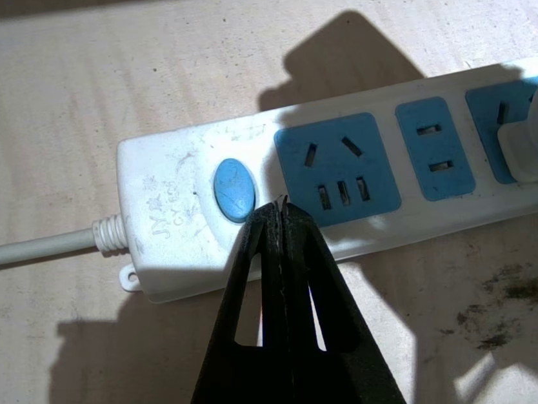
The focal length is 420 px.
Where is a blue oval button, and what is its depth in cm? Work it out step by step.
Pixel: (234, 190)
Endpoints: (230, 158), (238, 222)
Span in the image = sqrt((238 - 230)**2 + (222 - 158)**2) = 64 px
Physical span ~ 2.3 cm
Distance from the camera = focal length * physical span / span in the image = 420 * 2.3 / 64 = 15.1 cm
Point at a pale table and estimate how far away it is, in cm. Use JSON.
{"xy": [22, 125], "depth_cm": 17.4}
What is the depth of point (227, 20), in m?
0.194
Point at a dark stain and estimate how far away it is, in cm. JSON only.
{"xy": [513, 292], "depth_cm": 17.0}
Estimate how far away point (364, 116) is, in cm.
14.9
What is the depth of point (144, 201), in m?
0.143
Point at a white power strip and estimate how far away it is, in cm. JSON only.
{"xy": [177, 208], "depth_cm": 14.3}
